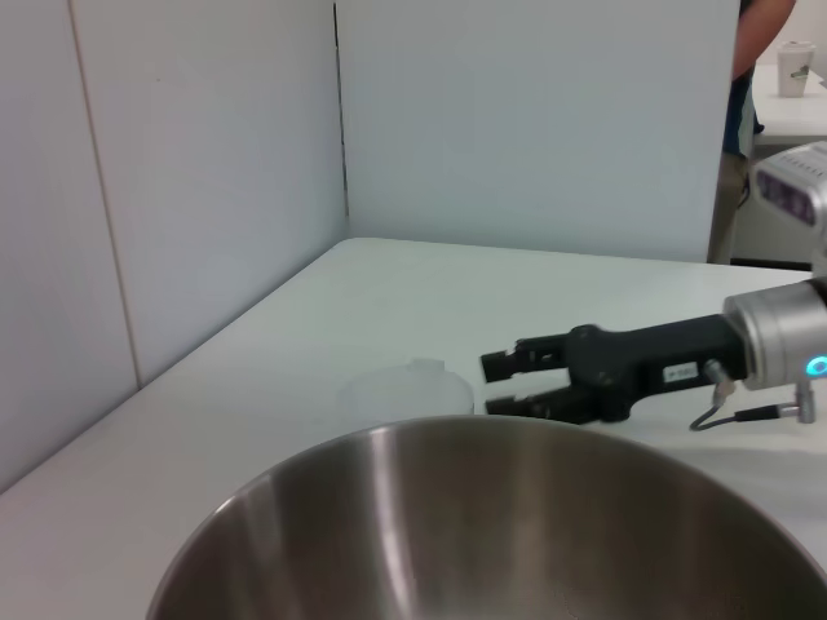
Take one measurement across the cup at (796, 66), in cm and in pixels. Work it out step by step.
Actual size: about 11.8 cm
Edges: (796, 41), (796, 97)
Size in the image = 97 - 41 = 56 px
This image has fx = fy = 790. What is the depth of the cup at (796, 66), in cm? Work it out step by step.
Depth = focal length * actual size / size in the image = 790 * 11.8 / 56 = 166.5 cm
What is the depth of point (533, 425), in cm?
33.3
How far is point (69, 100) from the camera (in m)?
0.46
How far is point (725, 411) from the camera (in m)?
0.51
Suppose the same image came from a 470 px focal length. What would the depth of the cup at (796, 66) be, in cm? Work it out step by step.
Depth = focal length * actual size / size in the image = 470 * 11.8 / 56 = 99.0 cm
